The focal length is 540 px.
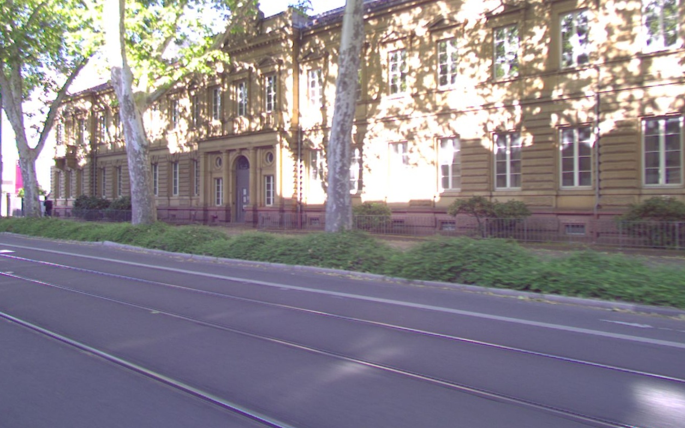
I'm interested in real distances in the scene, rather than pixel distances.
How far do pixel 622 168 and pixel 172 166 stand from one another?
27.3 metres

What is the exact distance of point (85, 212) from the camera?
4002cm

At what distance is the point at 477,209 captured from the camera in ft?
64.8

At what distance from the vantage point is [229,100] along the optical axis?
31.0 m

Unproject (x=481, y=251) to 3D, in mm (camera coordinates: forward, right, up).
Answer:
(10658, 2601, -689)

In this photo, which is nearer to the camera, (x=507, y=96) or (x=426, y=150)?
(x=507, y=96)

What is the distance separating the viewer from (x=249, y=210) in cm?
2970

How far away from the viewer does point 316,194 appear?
28.4 m

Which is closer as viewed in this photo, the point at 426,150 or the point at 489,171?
the point at 489,171

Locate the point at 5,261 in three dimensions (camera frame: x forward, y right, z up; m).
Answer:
(13.44, -8.69, -1.21)

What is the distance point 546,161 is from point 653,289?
1302 centimetres

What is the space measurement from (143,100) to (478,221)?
13.9 m

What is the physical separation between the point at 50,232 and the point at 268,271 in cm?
1418

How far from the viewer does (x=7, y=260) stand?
1361cm

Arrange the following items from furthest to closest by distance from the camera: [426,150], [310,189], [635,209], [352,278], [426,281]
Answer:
[310,189] > [426,150] > [635,209] > [352,278] > [426,281]

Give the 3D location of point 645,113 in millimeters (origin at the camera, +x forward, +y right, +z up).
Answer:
(18628, 9870, 3240)

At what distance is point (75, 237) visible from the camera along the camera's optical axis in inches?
812

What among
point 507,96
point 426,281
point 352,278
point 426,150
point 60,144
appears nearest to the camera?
point 426,281

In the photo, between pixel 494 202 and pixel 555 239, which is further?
pixel 494 202

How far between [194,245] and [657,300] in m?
11.9

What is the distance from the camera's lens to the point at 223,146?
31132 mm

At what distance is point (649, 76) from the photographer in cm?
1853

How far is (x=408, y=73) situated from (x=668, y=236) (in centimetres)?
1226
